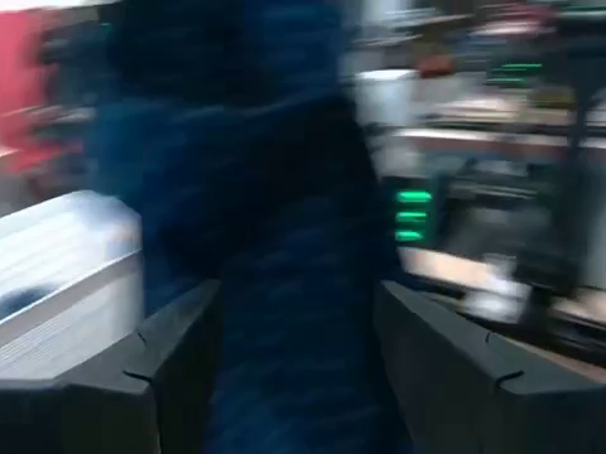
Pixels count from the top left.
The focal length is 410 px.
Does the spot at 447,331 or the spot at 534,213 sit farther from the camera?
the spot at 534,213
Does the spot at 448,320 or the spot at 58,367 sit farther from the camera?
the spot at 58,367
Does the spot at 386,315 or the spot at 489,346 sit farther from the camera?
the spot at 386,315
Estimate depth: the spot at 432,320. (Unit: centimeters)
about 8 centimeters
